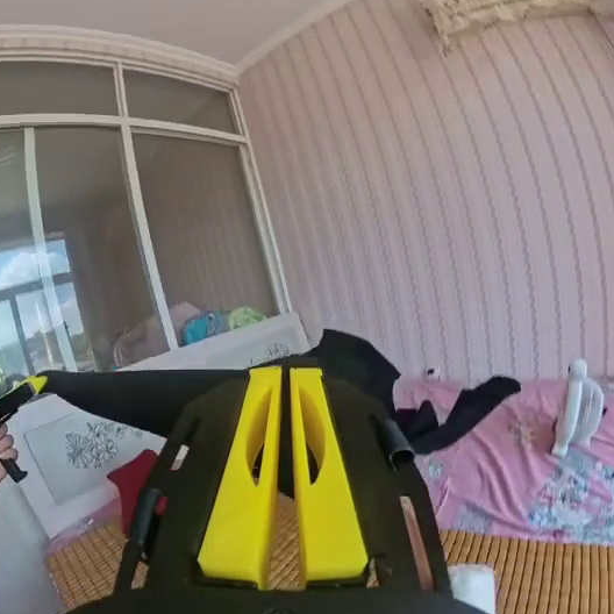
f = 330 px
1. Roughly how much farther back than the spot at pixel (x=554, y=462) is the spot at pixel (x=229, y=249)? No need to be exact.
approximately 113 centimetres
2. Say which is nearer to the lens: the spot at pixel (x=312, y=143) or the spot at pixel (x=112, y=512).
the spot at pixel (x=112, y=512)
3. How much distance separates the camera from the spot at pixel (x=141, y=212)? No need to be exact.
approximately 140 centimetres
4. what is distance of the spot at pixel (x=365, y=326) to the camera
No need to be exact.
approximately 185 centimetres
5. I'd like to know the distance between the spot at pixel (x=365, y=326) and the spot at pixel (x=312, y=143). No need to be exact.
approximately 107 centimetres
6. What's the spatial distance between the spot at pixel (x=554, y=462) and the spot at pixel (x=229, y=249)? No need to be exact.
approximately 179 centimetres
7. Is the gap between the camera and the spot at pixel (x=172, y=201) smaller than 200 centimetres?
yep
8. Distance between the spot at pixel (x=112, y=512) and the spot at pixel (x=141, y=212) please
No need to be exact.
approximately 131 centimetres
